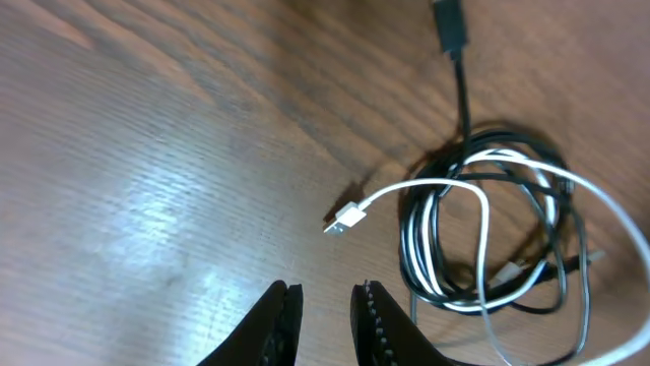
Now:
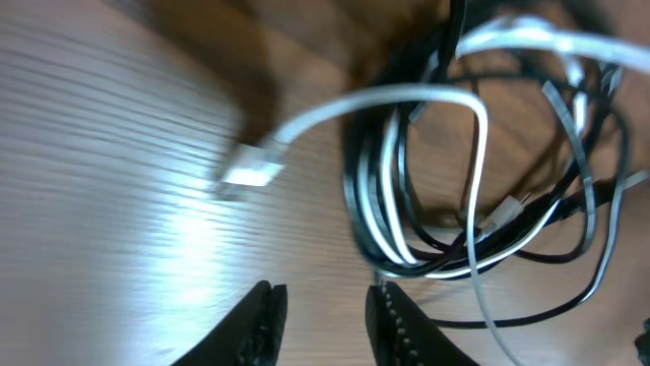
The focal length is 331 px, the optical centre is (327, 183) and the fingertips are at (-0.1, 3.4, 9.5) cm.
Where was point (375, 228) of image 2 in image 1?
[416, 264]
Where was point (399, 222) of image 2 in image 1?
[432, 263]
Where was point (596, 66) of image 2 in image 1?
[554, 177]
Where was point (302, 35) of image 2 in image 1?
[386, 148]
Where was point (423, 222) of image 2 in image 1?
[447, 271]
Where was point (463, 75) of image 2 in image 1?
[471, 175]
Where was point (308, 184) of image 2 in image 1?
[377, 232]
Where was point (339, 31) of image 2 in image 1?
[405, 147]
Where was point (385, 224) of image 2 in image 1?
[423, 263]
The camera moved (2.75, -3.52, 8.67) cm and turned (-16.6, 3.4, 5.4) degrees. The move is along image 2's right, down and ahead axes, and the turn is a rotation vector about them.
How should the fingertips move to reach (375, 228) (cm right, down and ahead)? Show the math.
Match in image 1: (416, 264)
Lens distortion: small
Corrected for the turn = (416, 264) rotated by (16.6, -3.4, -5.4) degrees = (396, 159)
Shift in y = 159 − 228 = -69 px
Pixels from centre = 159 − 183 = -24 px
Depth = (focal length × move down − pixels from centre × move ahead) / shift = (331 × (-3.52) − (-24) × 8.67) / (-69) = (-1165.12 − (-208.08)) / (-69) = -957.04 / (-69) = 13.9 cm
Right of the camera = (x − centre x) × depth / focal length = (375 − 327) × 13.9 / 331 = 2.0 cm
Down from the camera = (y − centre y) × depth / focal length = (228 − 183) × 13.9 / 331 = 1.9 cm
From the fingertips = (right, down, depth) − fingertips = (2.0, 1.9, 13.9) − (-0.1, 3.4, 9.5) = (2.1, -1.5, 4.4) cm
Between the fingers? no
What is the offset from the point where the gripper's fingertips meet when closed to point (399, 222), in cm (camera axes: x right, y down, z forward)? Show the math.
Match in image 1: (432, 263)
Lens distortion: small
Corrected for the turn = (432, 263) rotated by (16.6, -3.4, -5.4) degrees = (411, 156)
Shift in y = 156 − 222 = -66 px
Pixels from centre = 156 − 183 = -27 px
Depth = (focal length × move down − pixels from centre × move ahead) / shift = (331 × (-3.52) − (-27) × 8.67) / (-66) = (-1165.12 − (-234.09)) / (-66) = -931.03 / (-66) = 14.1 cm
Right of the camera = (x − centre x) × depth / focal length = (399 − 327) × 14.1 / 331 = 3.1 cm
Down from the camera = (y − centre y) × depth / focal length = (222 − 183) × 14.1 / 331 = 1.7 cm
From the fingertips = (right, down, depth) − fingertips = (3.1, 1.7, 14.1) − (-0.1, 3.4, 9.5) = (3.2, -1.7, 4.6) cm
Between the fingers? no
